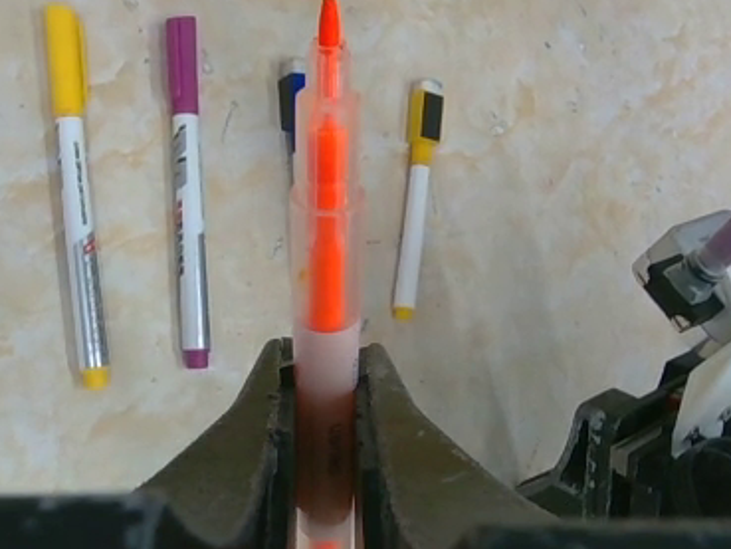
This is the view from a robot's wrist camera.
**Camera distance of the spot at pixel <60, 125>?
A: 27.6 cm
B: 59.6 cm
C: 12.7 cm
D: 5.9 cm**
A

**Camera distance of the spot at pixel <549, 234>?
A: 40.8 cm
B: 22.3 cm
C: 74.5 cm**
A

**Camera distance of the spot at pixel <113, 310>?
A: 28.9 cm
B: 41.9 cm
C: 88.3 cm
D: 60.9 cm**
A

